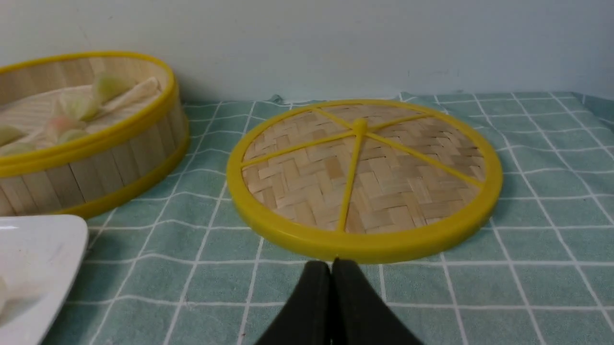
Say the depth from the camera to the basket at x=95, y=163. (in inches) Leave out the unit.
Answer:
14.7
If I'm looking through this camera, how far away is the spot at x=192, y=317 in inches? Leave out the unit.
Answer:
11.6
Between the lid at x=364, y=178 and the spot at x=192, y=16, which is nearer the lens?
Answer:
lid at x=364, y=178
